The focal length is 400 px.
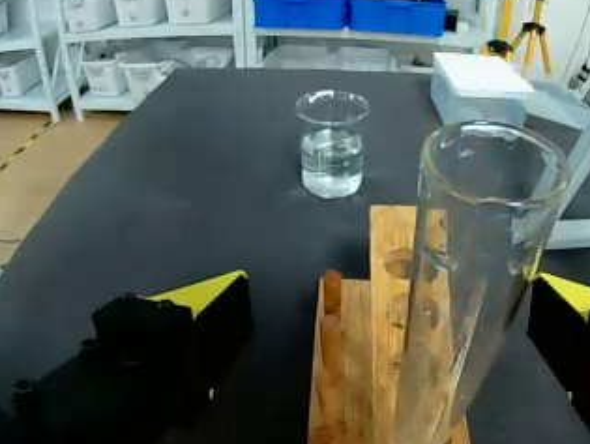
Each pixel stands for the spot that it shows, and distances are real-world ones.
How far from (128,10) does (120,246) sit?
1.89m

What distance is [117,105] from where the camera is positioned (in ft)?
6.91

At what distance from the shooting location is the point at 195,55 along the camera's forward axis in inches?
77.33

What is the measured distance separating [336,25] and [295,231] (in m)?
1.48

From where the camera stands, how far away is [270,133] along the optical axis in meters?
0.46

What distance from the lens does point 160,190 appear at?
39.1cm

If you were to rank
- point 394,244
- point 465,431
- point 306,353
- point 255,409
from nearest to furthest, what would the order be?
point 465,431 → point 394,244 → point 255,409 → point 306,353

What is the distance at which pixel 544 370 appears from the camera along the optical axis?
0.697ft

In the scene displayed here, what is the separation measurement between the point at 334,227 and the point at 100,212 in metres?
0.23

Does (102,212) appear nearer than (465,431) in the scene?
No

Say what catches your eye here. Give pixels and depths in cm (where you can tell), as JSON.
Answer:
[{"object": "glass beaker", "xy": [332, 143]}, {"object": "white box", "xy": [480, 87], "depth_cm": 39.9}, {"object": "clear test tube", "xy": [465, 285]}]

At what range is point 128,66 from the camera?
6.225ft

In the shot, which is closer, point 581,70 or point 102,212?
point 102,212

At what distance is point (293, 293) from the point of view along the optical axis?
29.1 cm

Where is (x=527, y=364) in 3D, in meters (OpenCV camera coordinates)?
(0.144, 0.103, 0.219)

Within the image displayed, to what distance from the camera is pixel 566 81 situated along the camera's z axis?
1.97m

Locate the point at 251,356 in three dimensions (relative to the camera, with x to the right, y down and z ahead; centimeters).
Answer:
(-3.2, 9.0, 25.3)

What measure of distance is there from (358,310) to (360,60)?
189.7 cm
